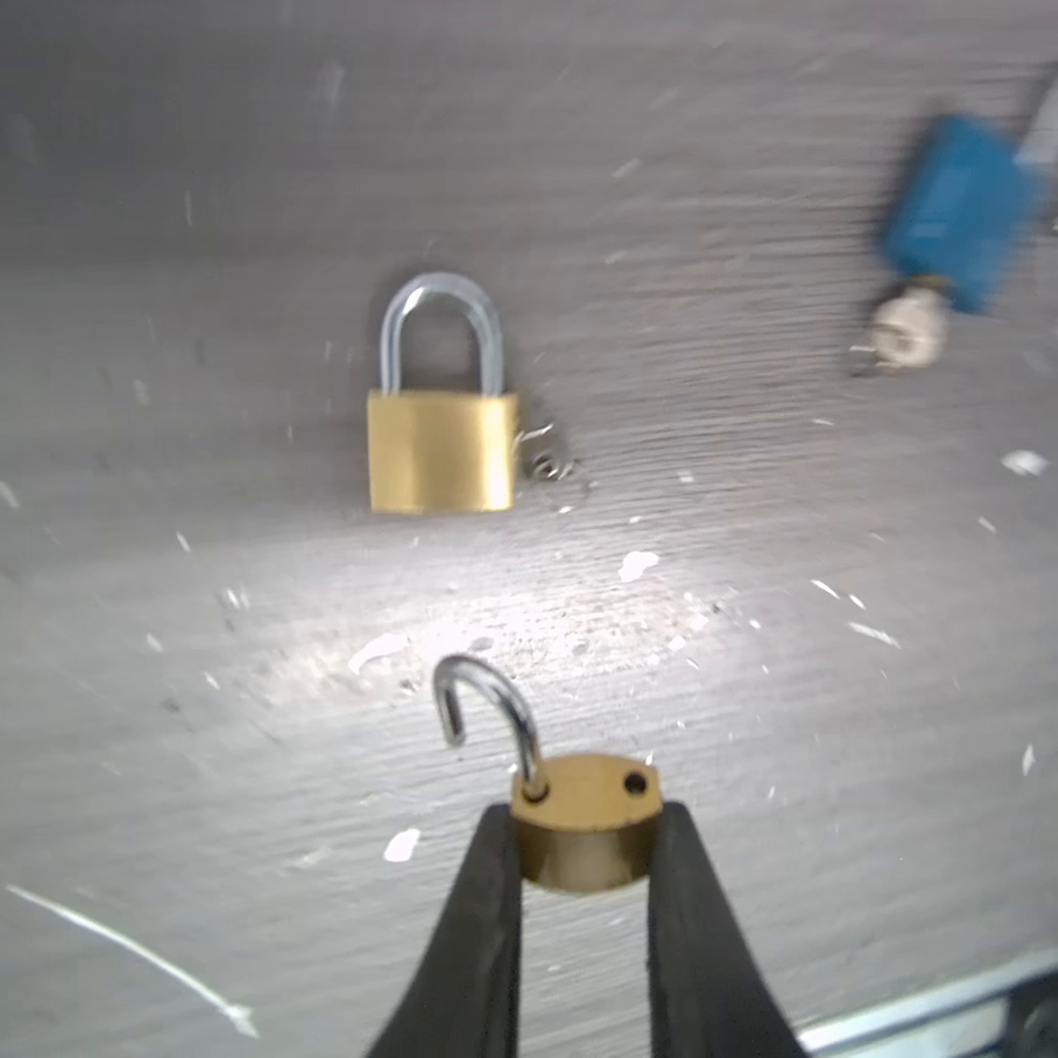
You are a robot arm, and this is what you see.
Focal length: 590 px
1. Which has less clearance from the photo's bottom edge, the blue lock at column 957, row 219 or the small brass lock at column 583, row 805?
The small brass lock.
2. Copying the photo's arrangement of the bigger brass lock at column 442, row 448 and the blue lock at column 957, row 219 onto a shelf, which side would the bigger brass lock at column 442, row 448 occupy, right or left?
Left.
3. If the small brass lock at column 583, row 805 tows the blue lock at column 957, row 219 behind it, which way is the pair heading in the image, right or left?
Left.
